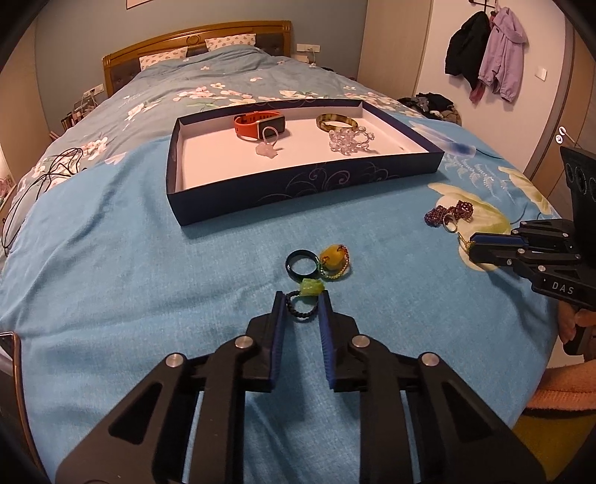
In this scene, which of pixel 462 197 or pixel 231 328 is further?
pixel 462 197

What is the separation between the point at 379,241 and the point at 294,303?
0.269 feet

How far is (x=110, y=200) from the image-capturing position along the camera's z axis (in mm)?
176

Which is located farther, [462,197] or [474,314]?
[462,197]

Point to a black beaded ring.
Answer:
(300, 308)

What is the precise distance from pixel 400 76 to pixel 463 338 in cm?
233.9

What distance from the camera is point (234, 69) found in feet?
3.83

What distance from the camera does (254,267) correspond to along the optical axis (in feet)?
0.48

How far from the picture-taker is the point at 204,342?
109mm

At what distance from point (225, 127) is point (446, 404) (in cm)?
34.5

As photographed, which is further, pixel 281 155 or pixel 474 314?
pixel 281 155

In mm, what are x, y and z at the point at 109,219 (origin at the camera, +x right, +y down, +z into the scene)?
(-182, -20, 161)

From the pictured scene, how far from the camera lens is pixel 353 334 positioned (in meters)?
0.09

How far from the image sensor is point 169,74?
42.13 inches

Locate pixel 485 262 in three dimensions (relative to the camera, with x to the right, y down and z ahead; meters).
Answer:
(0.160, 0.019, 0.150)

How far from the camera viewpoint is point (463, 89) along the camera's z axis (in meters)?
1.09

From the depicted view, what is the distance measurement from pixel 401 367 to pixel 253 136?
0.875 feet

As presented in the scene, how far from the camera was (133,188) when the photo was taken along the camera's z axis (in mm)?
191
